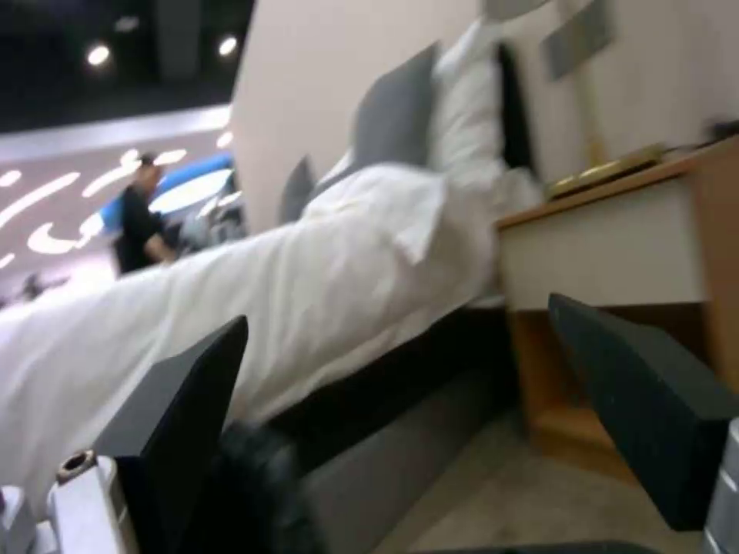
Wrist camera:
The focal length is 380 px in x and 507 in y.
Which is closer to where the photo was taken from, the spot at pixel column 479, row 465 or the spot at pixel column 446, row 274? Answer: the spot at pixel column 446, row 274
What's the distance to the spot at pixel column 550, row 281 from the camera position? Measure in meters. Round it. Answer: ~0.77 metres
What's the z-distance of the spot at pixel column 412, row 458 from the camera? Measure in meters. Round it. Answer: ~0.89 metres
Tell which is farther away: the spot at pixel column 432, row 492 or the spot at pixel column 628, row 172. Answer: the spot at pixel column 432, row 492
Could you check if the spot at pixel column 708, row 95 is closer to the camera than 0.3 metres? Return a boolean. Answer: false
For the log: distance between the spot at pixel column 708, row 95 and the spot at pixel column 550, row 281? Measure in meters. Round it. Answer: ~0.42 metres
Could you work out the distance between the spot at pixel column 412, row 458 and the spot at pixel column 432, row 492? Measure in meters. Round it. Answer: ~0.08 metres
